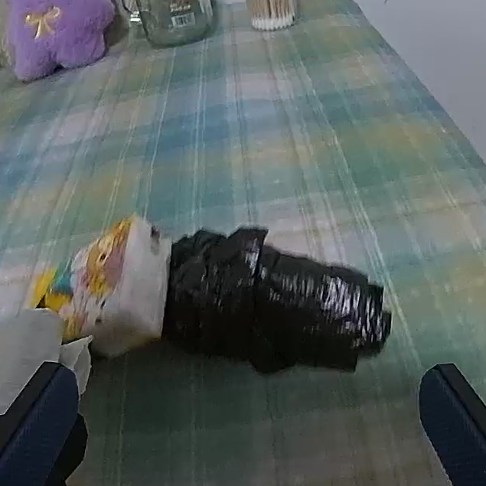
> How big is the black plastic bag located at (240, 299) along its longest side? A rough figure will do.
0.09 metres.
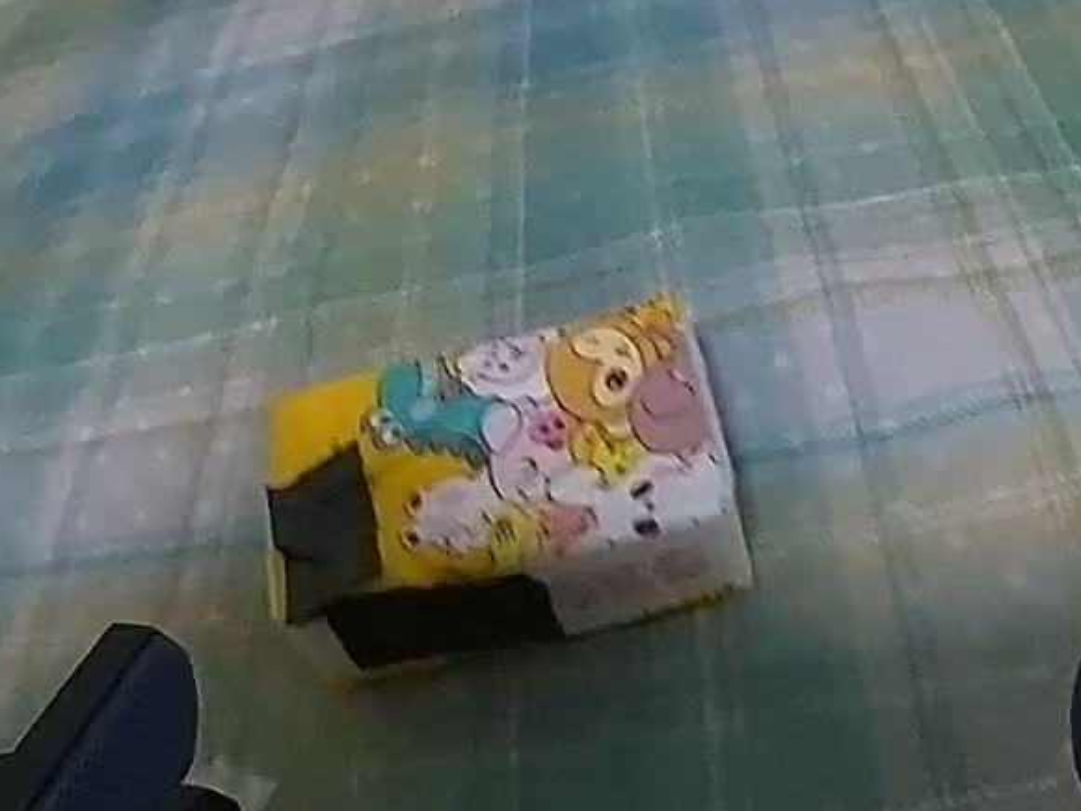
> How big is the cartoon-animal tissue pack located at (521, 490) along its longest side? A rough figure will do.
0.07 metres.
